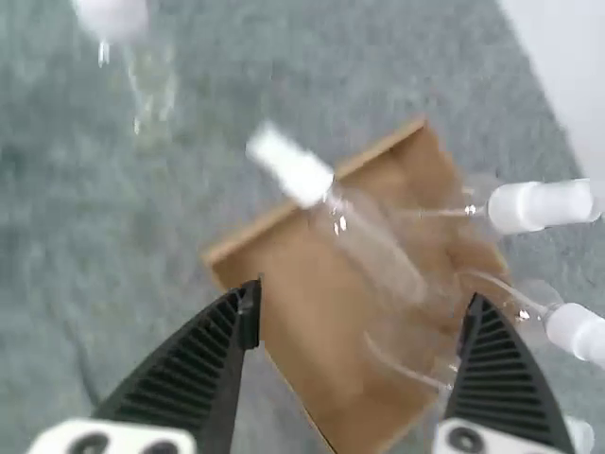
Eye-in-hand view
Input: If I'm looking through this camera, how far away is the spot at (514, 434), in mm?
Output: About 80 mm.
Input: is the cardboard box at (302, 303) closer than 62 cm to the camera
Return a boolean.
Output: True
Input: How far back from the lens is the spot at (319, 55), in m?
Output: About 0.299 m.
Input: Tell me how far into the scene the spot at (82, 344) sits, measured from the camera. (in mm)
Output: About 247 mm.
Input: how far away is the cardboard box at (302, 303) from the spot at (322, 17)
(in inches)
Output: About 8.0 in.
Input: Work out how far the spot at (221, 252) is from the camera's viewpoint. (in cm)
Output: About 25.4 cm.
